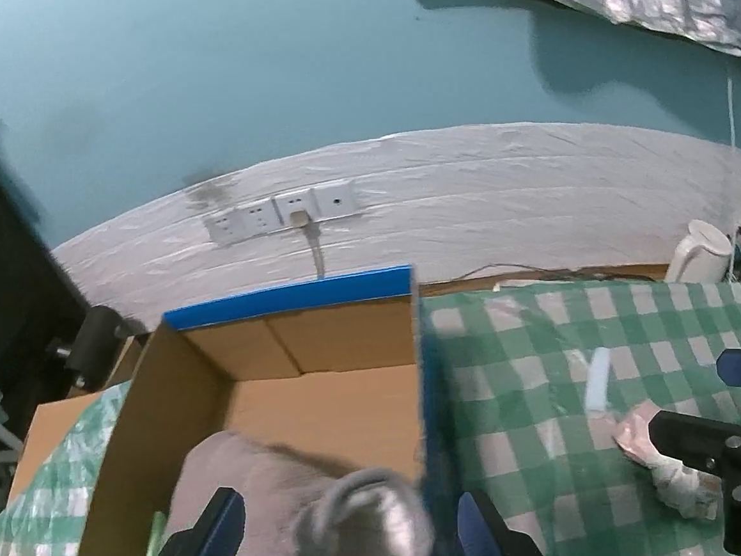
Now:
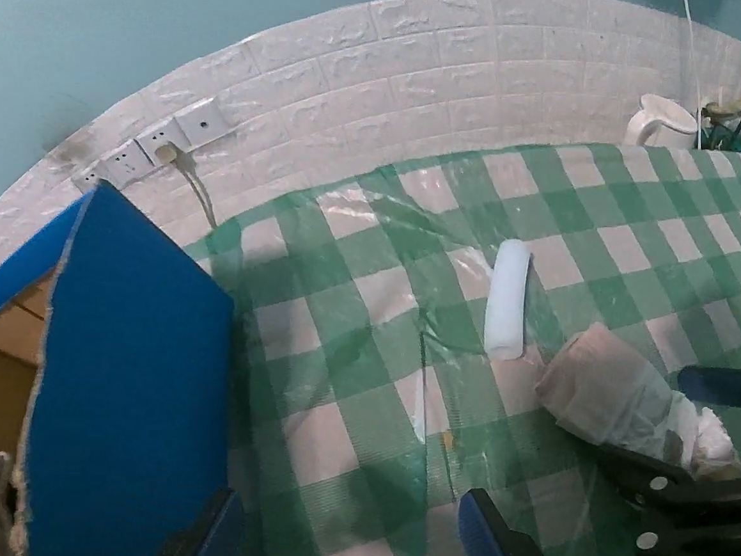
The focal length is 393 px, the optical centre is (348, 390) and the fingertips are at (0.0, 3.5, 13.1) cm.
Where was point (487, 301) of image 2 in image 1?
[587, 383]
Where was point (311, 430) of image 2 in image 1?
[491, 445]
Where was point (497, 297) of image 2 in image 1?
[592, 382]
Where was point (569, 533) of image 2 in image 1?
[630, 519]
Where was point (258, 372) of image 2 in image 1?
[458, 407]
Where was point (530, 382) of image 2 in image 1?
[608, 432]
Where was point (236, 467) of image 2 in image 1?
[444, 463]
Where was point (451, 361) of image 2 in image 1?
[566, 415]
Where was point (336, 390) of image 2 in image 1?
[505, 425]
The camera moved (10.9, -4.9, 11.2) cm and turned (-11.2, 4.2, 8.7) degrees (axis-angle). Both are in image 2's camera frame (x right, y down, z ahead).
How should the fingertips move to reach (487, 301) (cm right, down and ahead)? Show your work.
In image 1: (587, 383)
Lens distortion: too large to triangulate
Estimated depth ≈ 19.9 cm
Right of the camera ≈ 7.5 cm
Down from the camera ≈ -4.8 cm
Offset = (right, down, depth) - fingertips = (7.5, -4.8, 19.9) - (0.0, 3.5, 13.1) = (7.5, -8.3, 6.8) cm
Between the fingers? no
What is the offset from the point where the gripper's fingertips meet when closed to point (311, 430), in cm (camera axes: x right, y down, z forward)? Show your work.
In image 1: (491, 445)
Lens distortion: too large to triangulate
Estimated depth ≈ 18.8 cm
Right of the camera = (x - centre x) * depth / focal length = (311 - 348) * 18.8 / 393 = -1.8 cm
Down from the camera = (y - centre y) * depth / focal length = (430 - 390) * 18.8 / 393 = 1.9 cm
Offset = (right, down, depth) - fingertips = (-1.8, 1.9, 18.8) - (0.0, 3.5, 13.1) = (-1.8, -1.6, 5.7) cm
Between the fingers? no
